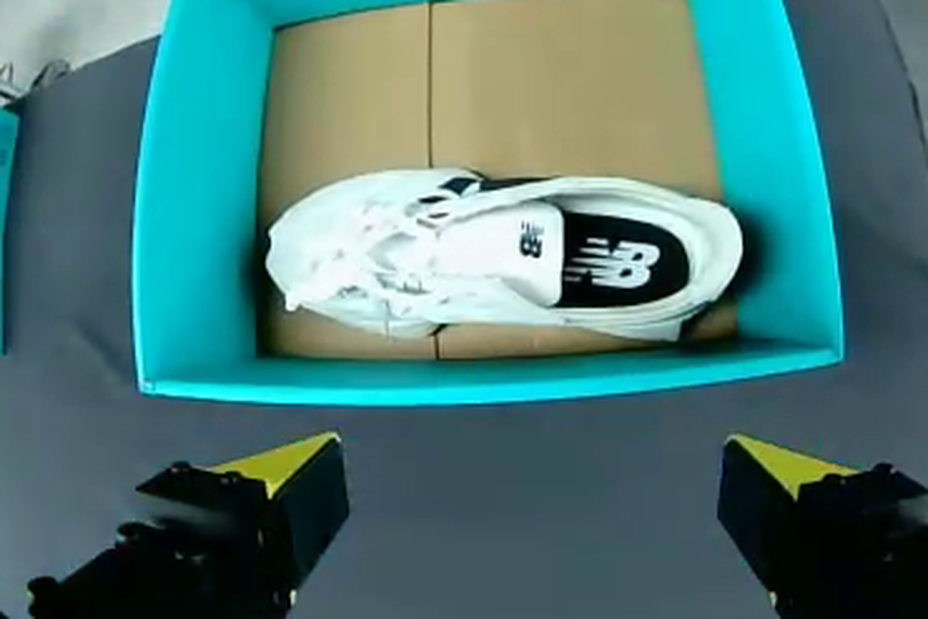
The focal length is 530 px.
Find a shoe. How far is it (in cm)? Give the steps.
Position in the image: (387, 251)
Edge pixels: (503, 323), (504, 182)
Size in the image = sqrt((504 - 503)**2 + (323 - 182)**2) = 141 px
True size ~ 7.3 cm
Depth = focal length * true size / size in the image = 530 * 7.3 / 141 = 27.4 cm
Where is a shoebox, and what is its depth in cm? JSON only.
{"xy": [593, 13], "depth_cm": 38.3}
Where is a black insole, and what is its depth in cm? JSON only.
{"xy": [623, 261], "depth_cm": 31.2}
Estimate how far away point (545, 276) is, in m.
0.263
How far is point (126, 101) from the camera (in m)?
0.398
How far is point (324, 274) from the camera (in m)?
0.271
